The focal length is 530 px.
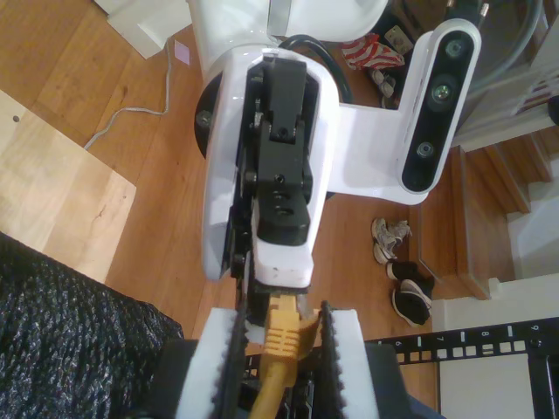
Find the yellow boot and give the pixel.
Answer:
(284,336)

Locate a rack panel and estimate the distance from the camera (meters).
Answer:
(472, 345), 0.535 meters

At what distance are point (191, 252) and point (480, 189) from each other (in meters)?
2.538

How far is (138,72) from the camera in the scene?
204.0cm

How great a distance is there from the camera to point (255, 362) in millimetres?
725

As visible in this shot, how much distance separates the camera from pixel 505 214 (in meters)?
4.147

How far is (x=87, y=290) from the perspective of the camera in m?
0.539

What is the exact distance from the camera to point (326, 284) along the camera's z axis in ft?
8.617

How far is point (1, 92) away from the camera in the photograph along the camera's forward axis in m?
0.634

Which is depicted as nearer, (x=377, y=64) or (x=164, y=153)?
(x=164, y=153)

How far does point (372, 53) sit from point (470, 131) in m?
1.043

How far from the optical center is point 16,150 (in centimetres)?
61.9

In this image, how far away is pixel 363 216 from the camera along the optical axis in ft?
10.112

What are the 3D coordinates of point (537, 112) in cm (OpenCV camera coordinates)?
(173.9, -66.1, 370.7)

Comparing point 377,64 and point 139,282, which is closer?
point 139,282

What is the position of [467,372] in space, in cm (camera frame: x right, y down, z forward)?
(104.5, 94.9, 308.5)

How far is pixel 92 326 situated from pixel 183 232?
151.0 cm

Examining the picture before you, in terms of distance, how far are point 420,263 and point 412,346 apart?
107.22 inches

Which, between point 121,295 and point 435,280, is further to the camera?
point 435,280
